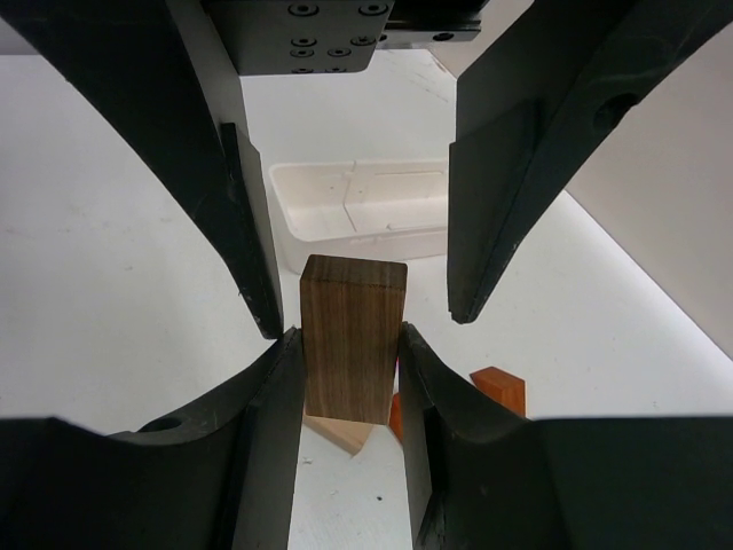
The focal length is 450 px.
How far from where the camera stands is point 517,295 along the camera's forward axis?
0.50 m

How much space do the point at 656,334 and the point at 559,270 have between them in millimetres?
132

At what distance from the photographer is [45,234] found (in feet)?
1.26

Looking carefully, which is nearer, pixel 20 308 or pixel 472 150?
pixel 472 150

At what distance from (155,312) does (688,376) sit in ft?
1.82

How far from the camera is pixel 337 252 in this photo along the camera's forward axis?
419 millimetres

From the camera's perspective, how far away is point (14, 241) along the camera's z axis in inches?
14.67

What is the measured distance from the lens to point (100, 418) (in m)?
0.31

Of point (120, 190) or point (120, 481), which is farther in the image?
point (120, 190)

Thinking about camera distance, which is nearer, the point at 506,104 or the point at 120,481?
the point at 120,481

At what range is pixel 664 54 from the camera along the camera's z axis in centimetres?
7.8

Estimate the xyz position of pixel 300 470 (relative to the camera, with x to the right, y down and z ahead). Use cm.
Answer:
(-5.0, 14.0, 32.9)

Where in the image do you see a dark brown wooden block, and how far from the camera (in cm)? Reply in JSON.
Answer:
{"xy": [354, 338], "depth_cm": 14.1}

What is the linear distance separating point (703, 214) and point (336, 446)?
49.1 centimetres

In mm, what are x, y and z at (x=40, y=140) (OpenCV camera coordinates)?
(-325, -136, 443)

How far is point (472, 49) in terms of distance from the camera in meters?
0.73

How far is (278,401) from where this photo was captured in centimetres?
10.0

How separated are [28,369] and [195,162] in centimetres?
32.2
